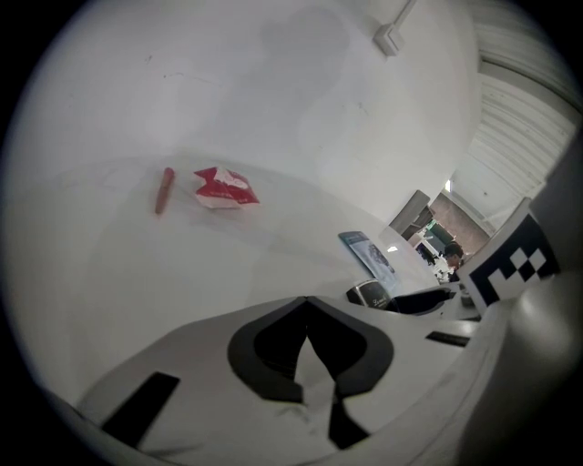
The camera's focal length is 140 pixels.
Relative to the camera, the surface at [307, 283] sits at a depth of 152 mm.
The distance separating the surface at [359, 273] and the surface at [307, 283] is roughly 105 mm.
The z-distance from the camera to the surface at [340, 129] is 368 mm.
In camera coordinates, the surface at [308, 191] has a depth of 393 mm.
